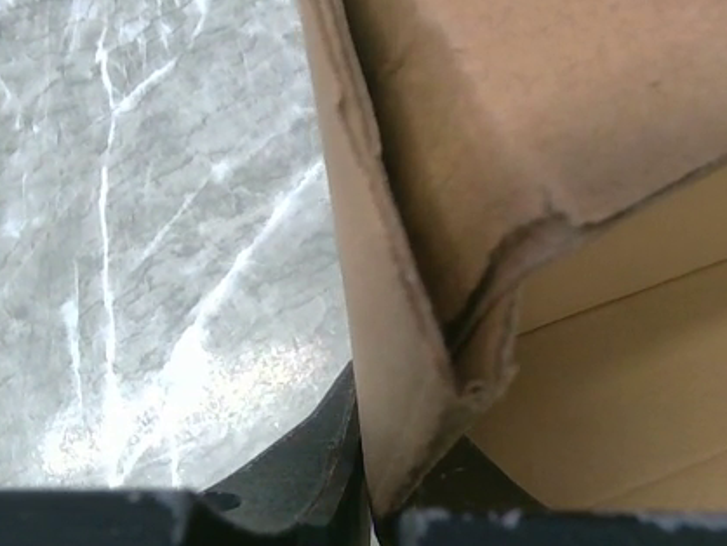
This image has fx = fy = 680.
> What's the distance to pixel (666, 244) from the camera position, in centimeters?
Roughly 20.4cm.
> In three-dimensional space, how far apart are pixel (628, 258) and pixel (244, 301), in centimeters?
Around 13.0cm, point to point.
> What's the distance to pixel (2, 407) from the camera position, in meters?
Approximately 0.239m.
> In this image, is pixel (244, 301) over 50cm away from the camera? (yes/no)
No
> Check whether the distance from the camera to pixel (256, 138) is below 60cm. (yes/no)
Yes
